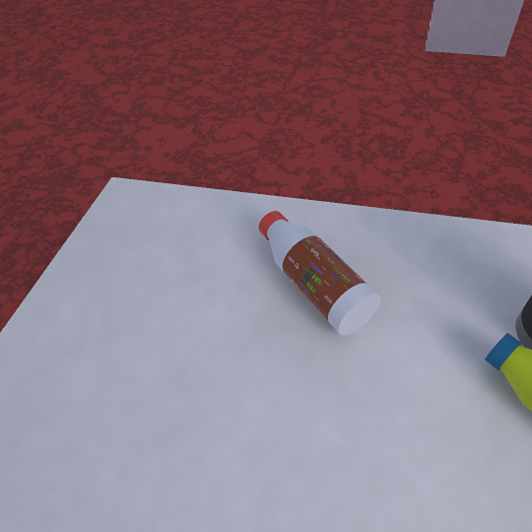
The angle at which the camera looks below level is 50 degrees.
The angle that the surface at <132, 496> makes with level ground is 0 degrees.
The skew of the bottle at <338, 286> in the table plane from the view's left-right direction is 57 degrees.
